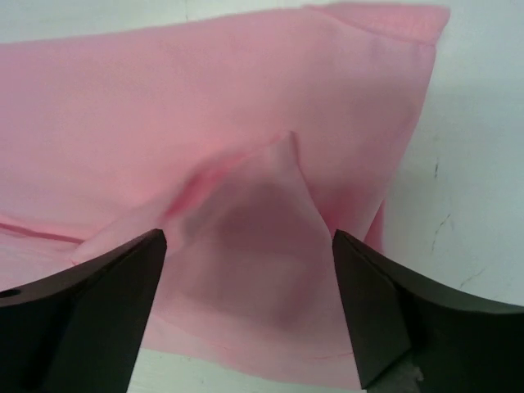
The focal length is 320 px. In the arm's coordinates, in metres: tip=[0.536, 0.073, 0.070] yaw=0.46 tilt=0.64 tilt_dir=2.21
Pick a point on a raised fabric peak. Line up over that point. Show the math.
Raised fabric peak: at (274, 176)
Where the gripper would land: (261, 212)
Offset right in the image ~ 0.008 m
Offset up in the image ~ 0.022 m
Image right, in the arm's axes = (cos(yaw), sin(yaw)) = (cos(0.46), sin(0.46)) = (0.896, 0.444)
Image up, in the arm's axes = (-sin(yaw), cos(yaw)) = (-0.444, 0.896)
Move = offset right * image right + offset up * image up = 0.008 * (0.896, 0.444) + 0.022 * (-0.444, 0.896) = (-0.003, 0.023) m
Goal = tip + move = (0.536, 0.073) + (-0.003, 0.023) = (0.533, 0.096) m
Distance to move = sqrt((-0.003)**2 + 0.023**2) = 0.023 m
Lined up before moving (within 0.02 m)? 0.023 >= 0.02, so no
